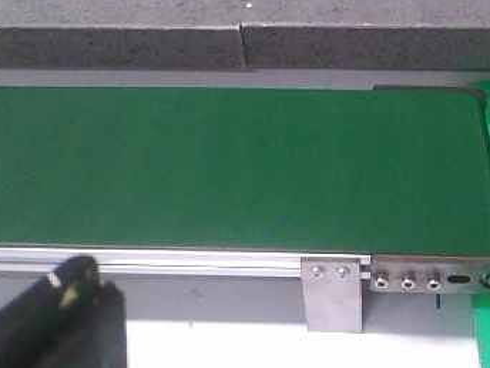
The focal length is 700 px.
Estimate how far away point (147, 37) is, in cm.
53.7
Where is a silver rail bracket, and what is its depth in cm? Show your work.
Position in the image: (334, 298)
Edges: (304, 295), (361, 293)
Apparent size = √((361 - 304)² + (295 - 293)²) = 57 px
True size ≈ 3.3 cm
Depth = focal length · true size / apparent size = 700 · 3.3 / 57 = 40.5 cm
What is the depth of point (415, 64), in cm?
54.1
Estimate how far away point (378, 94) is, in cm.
49.4
